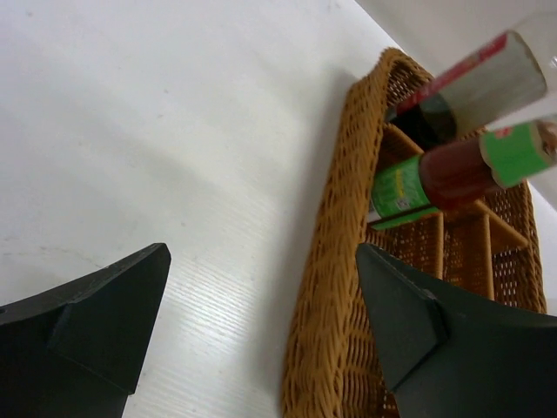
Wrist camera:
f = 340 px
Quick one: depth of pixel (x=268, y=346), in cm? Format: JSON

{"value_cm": 25.2}

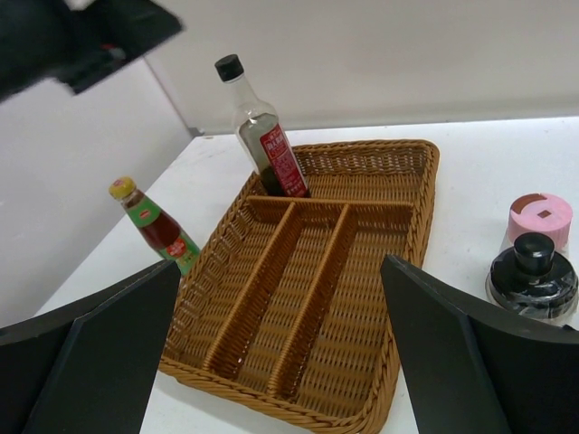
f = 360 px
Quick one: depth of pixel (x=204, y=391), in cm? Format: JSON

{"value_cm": 38.7}

